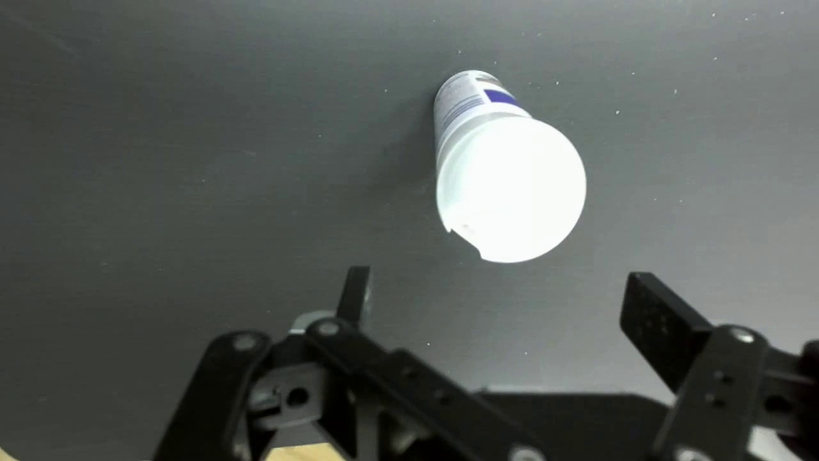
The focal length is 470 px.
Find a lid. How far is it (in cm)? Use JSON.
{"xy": [513, 173], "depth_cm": 20.8}
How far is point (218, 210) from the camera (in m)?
0.436
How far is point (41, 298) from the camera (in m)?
0.482
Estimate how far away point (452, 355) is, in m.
0.506
